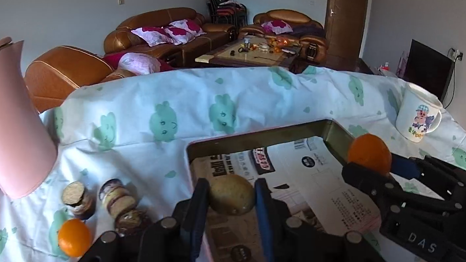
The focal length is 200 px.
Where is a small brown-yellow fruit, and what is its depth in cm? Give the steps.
Pixel: (233, 194)
Opposite edges: (232, 174), (232, 215)
Apparent size = 215 - 174 = 41 px
Real size ≈ 2.3 cm
Distance = focal length × real size / apparent size = 200 × 2.3 / 41 = 11.2 cm
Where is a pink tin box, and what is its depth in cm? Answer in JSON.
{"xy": [200, 168], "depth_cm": 22.5}
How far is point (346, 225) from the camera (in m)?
0.173
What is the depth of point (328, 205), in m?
0.196
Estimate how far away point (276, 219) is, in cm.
7.7
